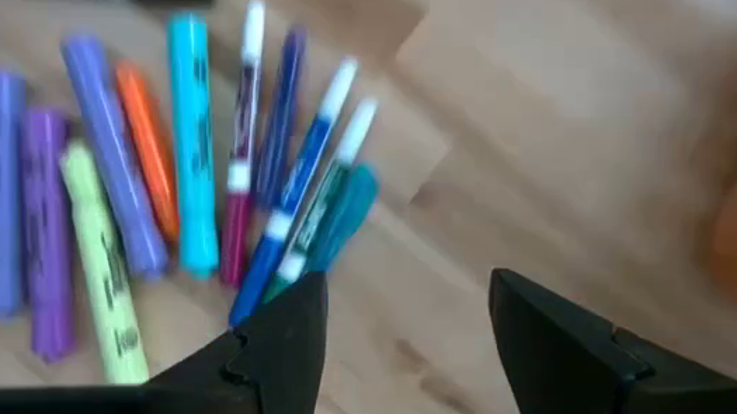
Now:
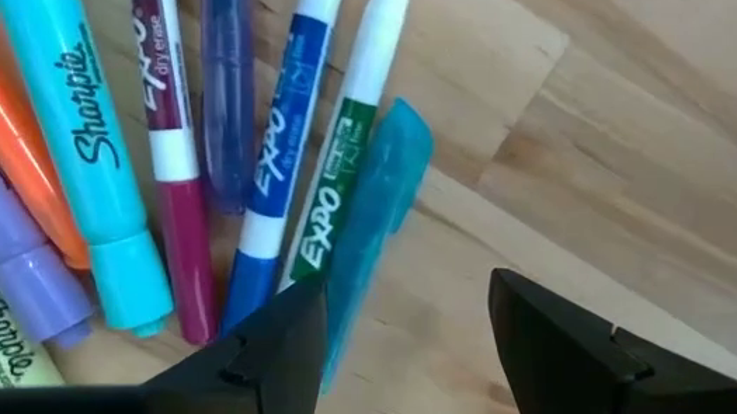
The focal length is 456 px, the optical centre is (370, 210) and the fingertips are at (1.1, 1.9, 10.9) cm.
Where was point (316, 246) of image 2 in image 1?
[308, 235]
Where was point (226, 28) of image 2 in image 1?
[281, 117]
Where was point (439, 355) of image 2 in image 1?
[371, 319]
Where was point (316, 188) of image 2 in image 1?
[312, 204]
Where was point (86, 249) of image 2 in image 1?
[178, 223]
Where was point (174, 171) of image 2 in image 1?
[238, 185]
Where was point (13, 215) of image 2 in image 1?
[142, 200]
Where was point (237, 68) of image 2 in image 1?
[282, 136]
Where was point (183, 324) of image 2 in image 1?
[222, 272]
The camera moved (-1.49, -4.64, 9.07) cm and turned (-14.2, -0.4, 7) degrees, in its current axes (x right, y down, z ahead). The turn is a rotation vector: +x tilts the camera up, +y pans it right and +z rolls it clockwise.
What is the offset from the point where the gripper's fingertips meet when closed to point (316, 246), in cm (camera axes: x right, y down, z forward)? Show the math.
Same point in image 1: (308, 235)
Lens distortion: small
Without the rotation = (308, 235) rotated by (14.2, 0.4, -7) degrees = (307, 129)
Shift in y = 129 - 246 = -117 px
Pixels from centre = 129 - 210 = -81 px
Depth = (focal length · move down - pixels from centre · move ahead) / shift = (456 · (-4.64) - (-81) · 9.07) / (-117) = (-2115.84 - (-734.67)) / (-117) = -1381.17 / (-117) = 11.8 cm
Right of the camera = (x - centre x) · depth / focal length = (316 - 370) · 11.8 / 456 = -1.4 cm
Down from the camera = (y - centre y) · depth / focal length = (246 - 210) · 11.8 / 456 = 0.9 cm
From the fingertips = (right, down, depth) - fingertips = (-1.4, 0.9, 11.8) - (1.1, 1.9, 10.9) = (-2.5, -1.0, 0.9) cm
Is that point where the fingertips would close? maybe
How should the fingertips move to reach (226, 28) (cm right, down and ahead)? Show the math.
Same point in image 1: (281, 117)
Lens distortion: small
Without the rotation = (281, 117) rotated by (14.2, 0.4, -7) degrees = (258, 4)
Shift in x = 258 - 226 = 32 px
Pixels from centre = 258 - 370 = -112 px
Depth = (focal length · move right - pixels from centre · move ahead) / shift = (456 · (-1.49) - (-112) · 9.07) / 32 = (-679.44 - (-1015.84)) / 32 = 336.4 / 32 = 10.5 cm
Right of the camera = (x - centre x) · depth / focal length = (226 - 370) · 10.5 / 456 = -3.3 cm
Down from the camera = (y - centre y) · depth / focal length = (28 - 210) · 10.5 / 456 = -4.2 cm
From the fingertips = (right, down, depth) - fingertips = (-3.3, -4.2, 10.5) - (1.1, 1.9, 10.9) = (-4.4, -6.1, -0.4) cm
Is that point where the fingertips would close? no
